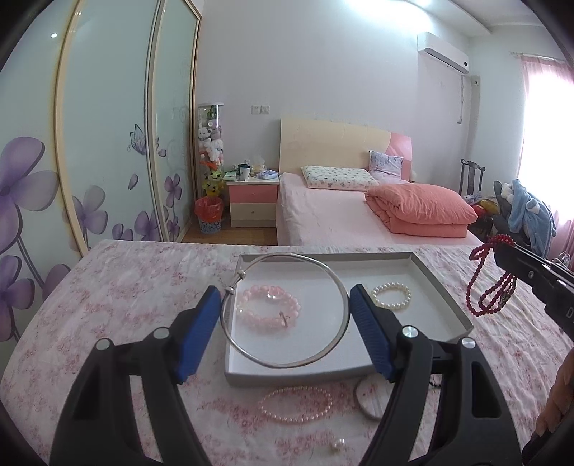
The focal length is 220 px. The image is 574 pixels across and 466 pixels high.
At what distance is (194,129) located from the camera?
1.89 metres

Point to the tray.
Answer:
(441, 283)

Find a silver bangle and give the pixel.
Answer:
(337, 283)

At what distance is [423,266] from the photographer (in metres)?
0.35

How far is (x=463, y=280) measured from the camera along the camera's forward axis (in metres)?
0.34

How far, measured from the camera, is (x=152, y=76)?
36.81 inches

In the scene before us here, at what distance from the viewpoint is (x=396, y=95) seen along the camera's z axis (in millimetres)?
1869

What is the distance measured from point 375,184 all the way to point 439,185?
4.653ft

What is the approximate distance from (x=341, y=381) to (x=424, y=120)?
2855 millimetres

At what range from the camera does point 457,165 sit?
2283 millimetres

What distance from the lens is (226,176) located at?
1902mm

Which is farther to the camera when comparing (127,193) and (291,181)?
(291,181)

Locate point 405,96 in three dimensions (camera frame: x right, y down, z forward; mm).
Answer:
(1356, -1567, 1871)

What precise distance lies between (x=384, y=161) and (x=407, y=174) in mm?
395

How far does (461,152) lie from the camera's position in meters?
2.19

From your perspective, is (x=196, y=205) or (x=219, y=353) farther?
(x=196, y=205)

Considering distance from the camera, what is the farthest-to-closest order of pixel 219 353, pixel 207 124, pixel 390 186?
pixel 207 124, pixel 390 186, pixel 219 353

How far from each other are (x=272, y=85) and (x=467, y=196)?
239.6cm

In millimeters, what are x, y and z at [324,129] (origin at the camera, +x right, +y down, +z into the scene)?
(381, -1026, 1982)
